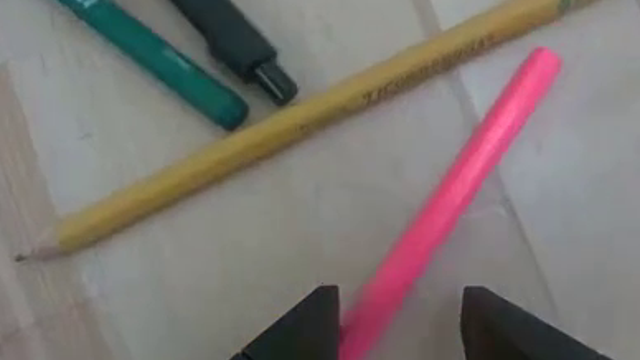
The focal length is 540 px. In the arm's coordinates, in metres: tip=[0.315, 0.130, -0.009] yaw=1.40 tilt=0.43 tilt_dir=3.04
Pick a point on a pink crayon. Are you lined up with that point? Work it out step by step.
Pink crayon: at (457, 212)
Going straight down, the gripper lands at: (402, 304)
Gap right in the image ~ 0.012 m
Gap up in the image ~ 0.019 m
Image right, in the arm's axes = (cos(yaw), sin(yaw)) = (cos(1.40), sin(1.40)) = (0.170, 0.985)
Image up, in the arm's axes = (-sin(yaw), cos(yaw)) = (-0.985, 0.170)
Move = gap right * image right + gap up * image up = 0.012 * (0.170, 0.985) + 0.019 * (-0.985, 0.170) = (-0.017, 0.015) m
Goal = tip + move = (0.315, 0.130) + (-0.017, 0.015) = (0.298, 0.145) m
Length of the move = sqrt((-0.017)**2 + 0.015**2) = 0.023 m
Lined up (within 0.02 m)? 0.023 >= 0.02, so no
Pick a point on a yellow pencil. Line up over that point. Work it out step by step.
Yellow pencil: at (367, 88)
Going straight down, the gripper lands at: (402, 304)
Gap right in the image ~ -0.007 m
Gap up in the image ~ 0.046 m
Image right, in the arm's axes = (cos(yaw), sin(yaw)) = (cos(1.40), sin(1.40)) = (0.170, 0.985)
Image up, in the arm's axes = (-sin(yaw), cos(yaw)) = (-0.985, 0.170)
Move = gap right * image right + gap up * image up = -0.007 * (0.170, 0.985) + 0.046 * (-0.985, 0.170) = (-0.046, 0.001) m
Goal = tip + move = (0.315, 0.130) + (-0.046, 0.001) = (0.269, 0.131) m
Length of the move = sqrt((-0.046)**2 + 0.001**2) = 0.046 m
Lined up before the move (within 0.02 m)? 0.046 >= 0.02, so no
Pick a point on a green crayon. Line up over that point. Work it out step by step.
Green crayon: at (94, 15)
Going straight down, the gripper lands at: (402, 304)
Gap right in the image ~ -0.066 m
Gap up in the image ~ 0.062 m
Image right, in the arm's axes = (cos(yaw), sin(yaw)) = (cos(1.40), sin(1.40)) = (0.170, 0.985)
Image up, in the arm's axes = (-sin(yaw), cos(yaw)) = (-0.985, 0.170)
Move = gap right * image right + gap up * image up = -0.066 * (0.170, 0.985) + 0.062 * (-0.985, 0.170) = (-0.072, -0.054) m
Goal = tip + move = (0.315, 0.130) + (-0.072, -0.054) = (0.243, 0.076) m
Length of the move = sqrt((-0.072)**2 + (-0.054)**2) = 0.090 m
Lined up before the move (within 0.02 m)? 0.090 >= 0.02, so no
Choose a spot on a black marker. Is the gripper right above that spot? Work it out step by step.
Black marker: at (192, 5)
Going straight down, the gripper lands at: (402, 304)
Gap right in the image ~ -0.046 m
Gap up in the image ~ 0.064 m
Image right, in the arm's axes = (cos(yaw), sin(yaw)) = (cos(1.40), sin(1.40)) = (0.170, 0.985)
Image up, in the arm's axes = (-sin(yaw), cos(yaw)) = (-0.985, 0.170)
Move = gap right * image right + gap up * image up = -0.046 * (0.170, 0.985) + 0.064 * (-0.985, 0.170) = (-0.071, -0.034) m
Goal = tip + move = (0.315, 0.130) + (-0.071, -0.034) = (0.244, 0.096) m
Length of the move = sqrt((-0.071)**2 + (-0.034)**2) = 0.079 m
Lined up (within 0.02 m)? 0.079 >= 0.02, so no
